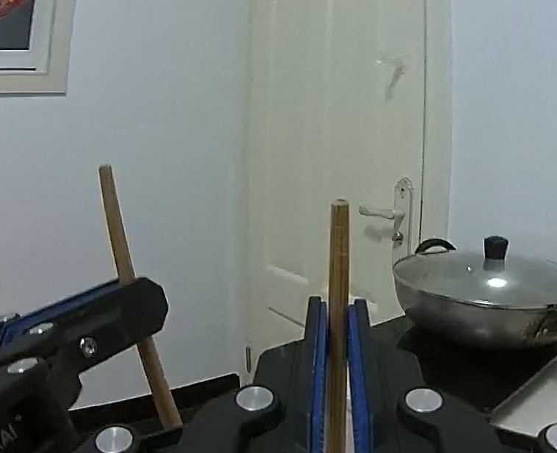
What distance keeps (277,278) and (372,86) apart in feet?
2.512

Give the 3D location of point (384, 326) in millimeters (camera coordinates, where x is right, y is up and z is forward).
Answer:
(169, -164, 715)

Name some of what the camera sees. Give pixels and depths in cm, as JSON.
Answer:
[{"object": "lidded wok", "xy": [490, 297], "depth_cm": 53.4}, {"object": "white door", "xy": [351, 100], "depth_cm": 121.3}]

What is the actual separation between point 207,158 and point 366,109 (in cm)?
75.1

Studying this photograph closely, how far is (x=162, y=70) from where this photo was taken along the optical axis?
1.565m

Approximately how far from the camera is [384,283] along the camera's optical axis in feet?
3.860

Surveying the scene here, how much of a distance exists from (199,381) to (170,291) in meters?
0.428

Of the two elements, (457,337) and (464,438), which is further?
(457,337)

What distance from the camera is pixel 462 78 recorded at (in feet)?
2.987

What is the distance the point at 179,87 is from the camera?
161.0 cm

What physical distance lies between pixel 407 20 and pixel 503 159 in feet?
1.436

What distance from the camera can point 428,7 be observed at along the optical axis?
0.948 m

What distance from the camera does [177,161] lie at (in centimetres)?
165.8

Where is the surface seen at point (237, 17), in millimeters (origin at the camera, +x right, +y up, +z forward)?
(-180, 827, 1673)

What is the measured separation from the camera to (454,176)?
961 mm

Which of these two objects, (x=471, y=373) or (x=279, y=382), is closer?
(x=279, y=382)

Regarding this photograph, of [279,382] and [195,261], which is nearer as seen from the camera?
[279,382]

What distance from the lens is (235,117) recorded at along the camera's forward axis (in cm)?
173.3
